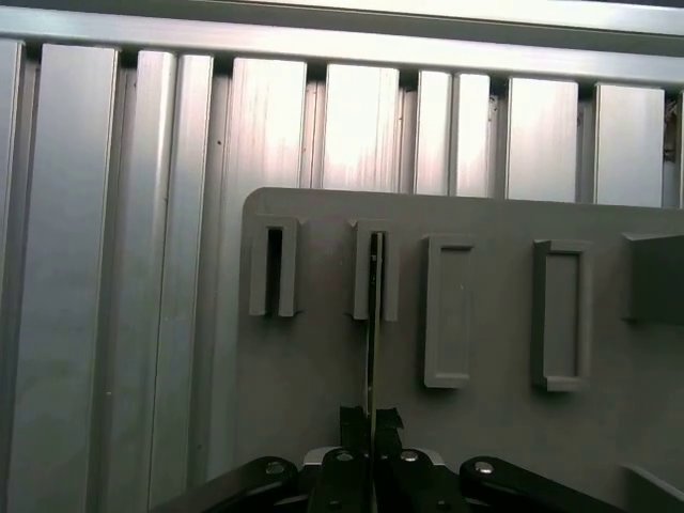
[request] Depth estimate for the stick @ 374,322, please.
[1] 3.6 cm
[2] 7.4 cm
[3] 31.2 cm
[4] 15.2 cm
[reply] 4
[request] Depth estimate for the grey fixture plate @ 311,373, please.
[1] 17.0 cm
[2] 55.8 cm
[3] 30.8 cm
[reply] 1
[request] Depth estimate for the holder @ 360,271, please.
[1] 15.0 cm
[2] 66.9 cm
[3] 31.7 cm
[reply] 1
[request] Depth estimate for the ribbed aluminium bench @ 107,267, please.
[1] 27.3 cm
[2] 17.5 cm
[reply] 2
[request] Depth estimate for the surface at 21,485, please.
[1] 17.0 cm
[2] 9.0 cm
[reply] 1
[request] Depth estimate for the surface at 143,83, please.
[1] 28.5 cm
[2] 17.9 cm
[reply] 2
